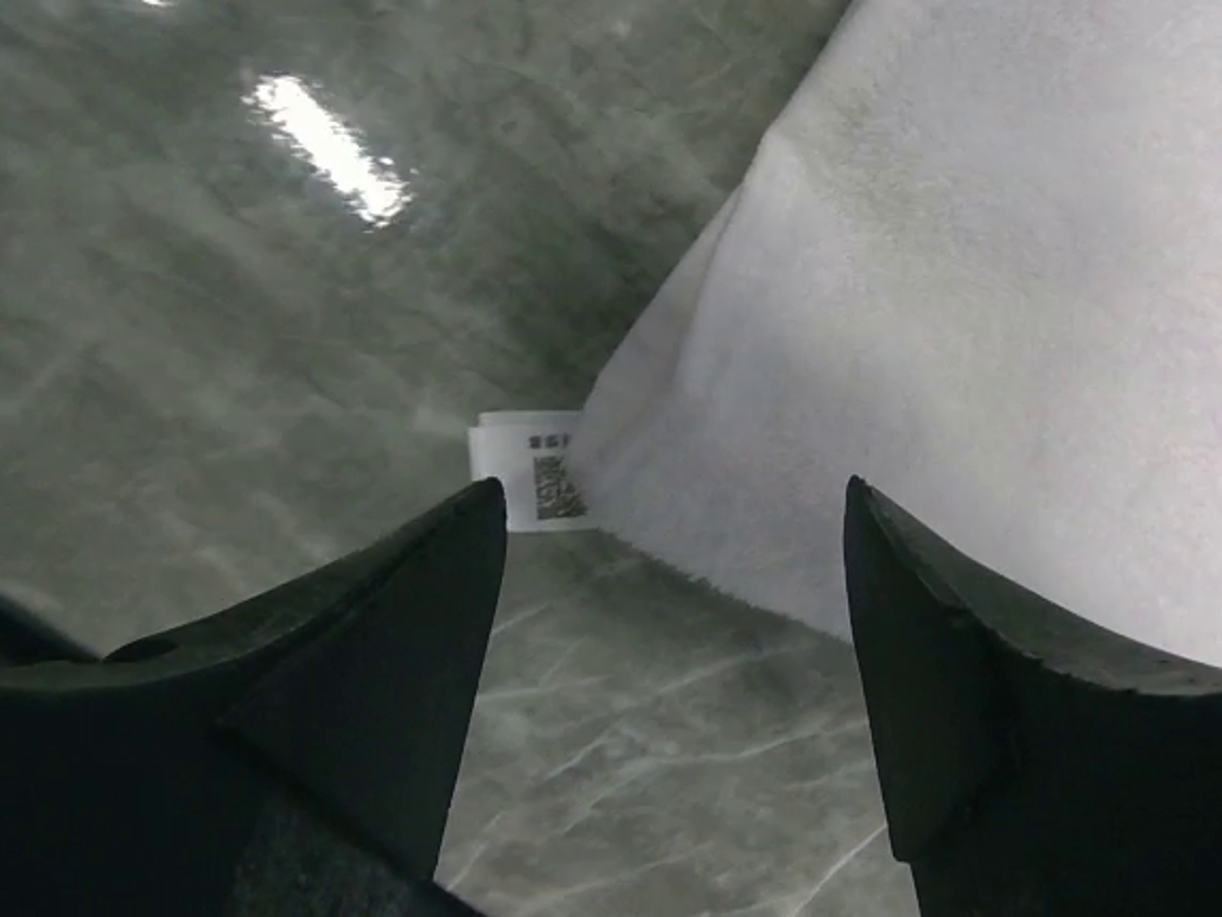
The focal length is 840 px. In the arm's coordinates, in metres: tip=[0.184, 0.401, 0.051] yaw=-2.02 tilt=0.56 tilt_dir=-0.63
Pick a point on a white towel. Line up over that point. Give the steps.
White towel: at (1032, 270)
Where the gripper would land: (659, 435)
Offset right in the picture ≈ 0.080 m
Offset up in the picture ≈ 0.034 m
Picture right, in the arm's axes = (cos(yaw), sin(yaw)) = (cos(-2.02), sin(-2.02)) = (-0.434, -0.901)
Picture up, in the arm's axes = (-sin(yaw), cos(yaw)) = (0.901, -0.434)
Move = offset right × picture right + offset up × picture up = 0.080 × (-0.434, -0.901) + 0.034 × (0.901, -0.434) = (-0.004, -0.087) m
Goal = tip + move = (0.184, 0.401) + (-0.004, -0.087) = (0.180, 0.314) m
Distance to move = √((-0.004)² + (-0.087)²) = 0.087 m
Lined up to begin with (within 0.02 m)? 0.087 ≥ 0.02, so no
